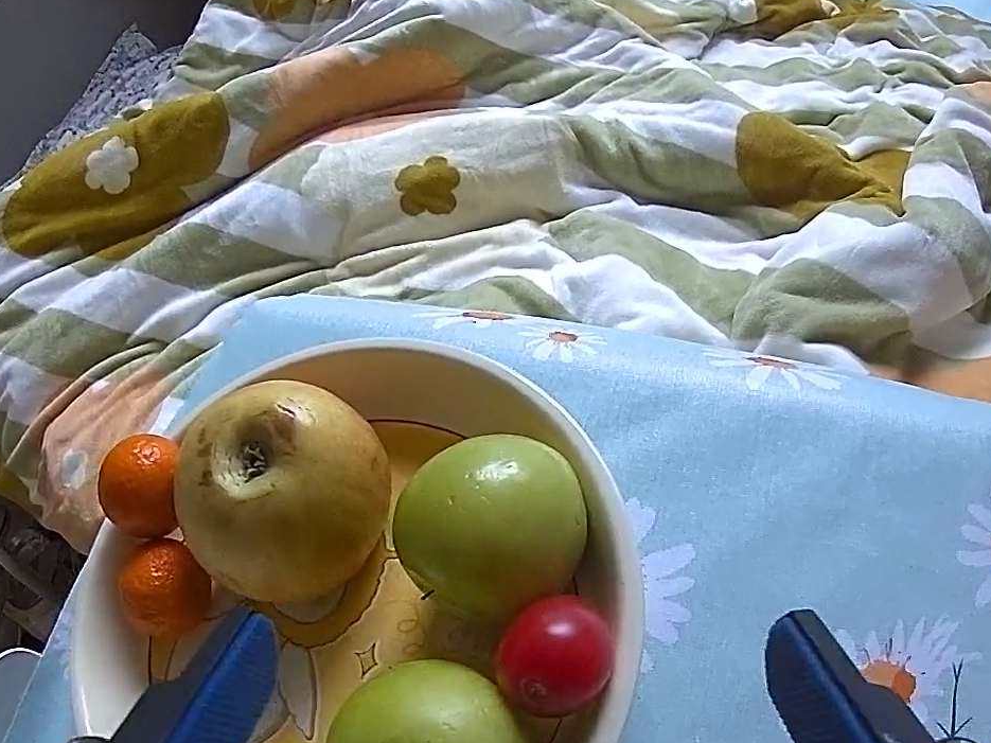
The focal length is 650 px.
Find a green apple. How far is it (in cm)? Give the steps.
Location: (488, 529)
Opposite edges: (403, 565), (578, 485)
Size in pixels = √((578 - 403)² + (565 - 485)²) = 192 px
True size ≈ 5.3 cm
Depth = focal length × true size / size in pixels = 650 × 5.3 / 192 = 17.9 cm
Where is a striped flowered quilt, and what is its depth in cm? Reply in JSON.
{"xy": [664, 136], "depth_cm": 55.9}
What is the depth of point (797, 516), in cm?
20.4
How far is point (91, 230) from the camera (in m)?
0.661
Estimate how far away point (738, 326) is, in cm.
43.9
